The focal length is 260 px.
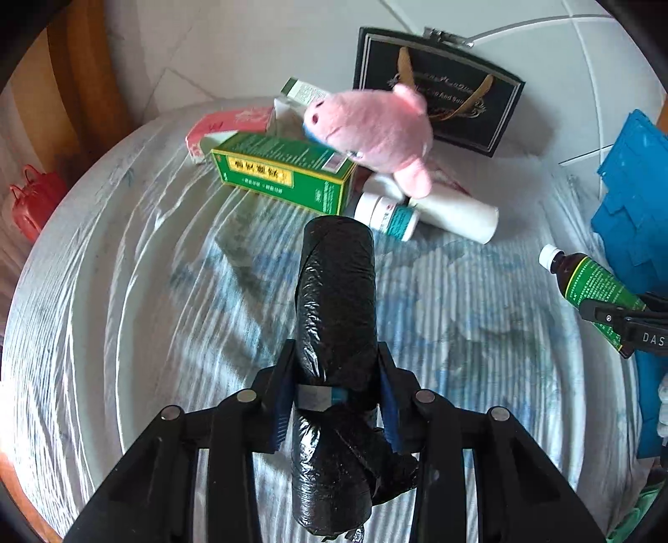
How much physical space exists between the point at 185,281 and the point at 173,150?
0.938ft

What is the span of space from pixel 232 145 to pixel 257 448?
11.97 inches

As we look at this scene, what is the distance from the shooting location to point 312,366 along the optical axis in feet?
0.318

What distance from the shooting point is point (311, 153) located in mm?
255

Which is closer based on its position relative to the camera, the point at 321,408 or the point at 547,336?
the point at 321,408

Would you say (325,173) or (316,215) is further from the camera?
(316,215)

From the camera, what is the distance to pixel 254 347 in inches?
8.03

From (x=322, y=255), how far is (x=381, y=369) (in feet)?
0.187

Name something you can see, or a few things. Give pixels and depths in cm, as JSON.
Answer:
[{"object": "pink plush pig", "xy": [371, 129], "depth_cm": 18.8}, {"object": "white paper roll", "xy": [454, 213], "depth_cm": 25.6}, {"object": "green carton", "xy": [284, 176], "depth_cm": 25.2}, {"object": "cloth-covered counter", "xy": [125, 292], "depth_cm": 21.6}, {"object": "white pill bottle", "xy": [388, 215], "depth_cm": 25.8}]

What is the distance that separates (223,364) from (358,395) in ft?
0.481

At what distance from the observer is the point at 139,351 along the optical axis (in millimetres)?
190

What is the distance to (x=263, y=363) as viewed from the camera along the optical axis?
198mm

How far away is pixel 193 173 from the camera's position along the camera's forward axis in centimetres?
30.5

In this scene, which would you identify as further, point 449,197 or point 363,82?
point 363,82

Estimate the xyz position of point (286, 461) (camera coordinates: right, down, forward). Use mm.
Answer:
(-35, 139, 161)

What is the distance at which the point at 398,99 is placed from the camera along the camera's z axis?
0.189 meters

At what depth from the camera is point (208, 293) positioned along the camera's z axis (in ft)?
0.737

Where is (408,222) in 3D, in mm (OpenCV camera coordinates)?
(80, -63, 257)
